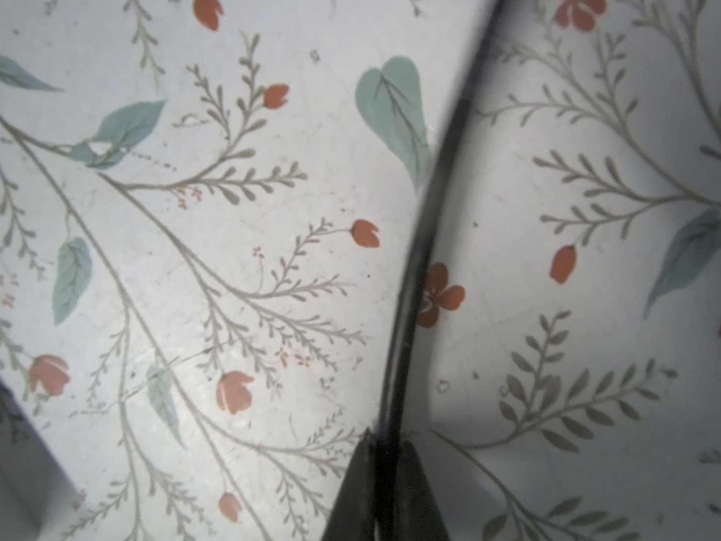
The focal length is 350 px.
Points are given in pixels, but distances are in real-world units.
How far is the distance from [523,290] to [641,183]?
0.041m

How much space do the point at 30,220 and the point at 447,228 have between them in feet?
0.379

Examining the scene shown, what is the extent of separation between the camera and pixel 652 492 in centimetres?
9.2

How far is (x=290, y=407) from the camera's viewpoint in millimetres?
100

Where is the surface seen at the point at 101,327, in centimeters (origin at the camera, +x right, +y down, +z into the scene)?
(-7.2, 1.5, 10.3)

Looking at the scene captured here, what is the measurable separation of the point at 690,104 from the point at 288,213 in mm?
110

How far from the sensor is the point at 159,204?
3.92 inches

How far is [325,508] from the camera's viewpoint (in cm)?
10.1

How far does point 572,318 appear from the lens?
91 mm

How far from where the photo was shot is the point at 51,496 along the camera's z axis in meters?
0.108

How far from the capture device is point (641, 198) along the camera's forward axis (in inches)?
3.42

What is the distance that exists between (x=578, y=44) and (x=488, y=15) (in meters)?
0.025

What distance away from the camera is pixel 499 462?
95 millimetres

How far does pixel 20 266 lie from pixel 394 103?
113 mm

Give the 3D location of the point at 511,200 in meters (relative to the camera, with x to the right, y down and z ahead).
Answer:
(0.041, -0.018, 0.090)

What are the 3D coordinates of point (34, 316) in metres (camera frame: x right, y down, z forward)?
(-0.091, 0.012, 0.105)

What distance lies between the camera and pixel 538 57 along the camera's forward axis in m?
0.087
